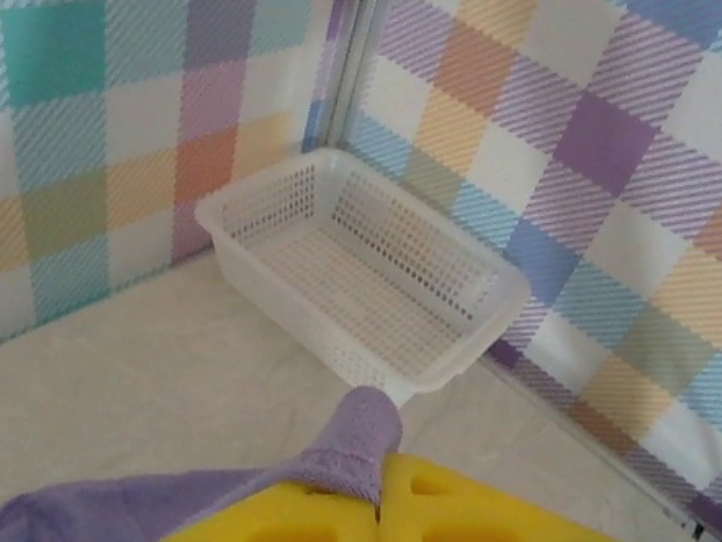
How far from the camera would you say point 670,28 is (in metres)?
0.589

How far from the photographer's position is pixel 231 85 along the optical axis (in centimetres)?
71.8

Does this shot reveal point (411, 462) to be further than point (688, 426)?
No

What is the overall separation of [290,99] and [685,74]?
45.4cm

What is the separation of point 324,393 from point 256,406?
0.257 ft

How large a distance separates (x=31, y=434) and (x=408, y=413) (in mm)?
378

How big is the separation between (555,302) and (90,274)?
0.550 meters

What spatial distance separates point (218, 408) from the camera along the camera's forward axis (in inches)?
26.40

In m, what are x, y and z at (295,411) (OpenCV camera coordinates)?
(-0.069, 0.149, 0.690)

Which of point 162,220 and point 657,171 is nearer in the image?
point 657,171

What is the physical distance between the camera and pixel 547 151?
723 millimetres

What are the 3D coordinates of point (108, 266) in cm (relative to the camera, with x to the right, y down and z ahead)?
(-28.7, -0.6, 73.8)

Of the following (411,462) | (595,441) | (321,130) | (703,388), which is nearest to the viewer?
(411,462)

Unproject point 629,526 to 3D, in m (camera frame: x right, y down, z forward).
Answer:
(0.287, 0.273, 0.687)

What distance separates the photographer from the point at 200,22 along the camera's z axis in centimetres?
62.9

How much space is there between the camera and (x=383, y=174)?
89.5cm

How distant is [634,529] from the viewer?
2.248 ft

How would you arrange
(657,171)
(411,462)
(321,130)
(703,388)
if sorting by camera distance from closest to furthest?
(411,462) < (657,171) < (703,388) < (321,130)

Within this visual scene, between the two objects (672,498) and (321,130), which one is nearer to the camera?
(672,498)

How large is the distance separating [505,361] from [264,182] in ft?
1.322

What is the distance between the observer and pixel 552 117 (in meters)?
0.702

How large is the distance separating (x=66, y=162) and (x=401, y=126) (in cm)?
41.8

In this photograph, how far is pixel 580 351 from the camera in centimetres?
79.8
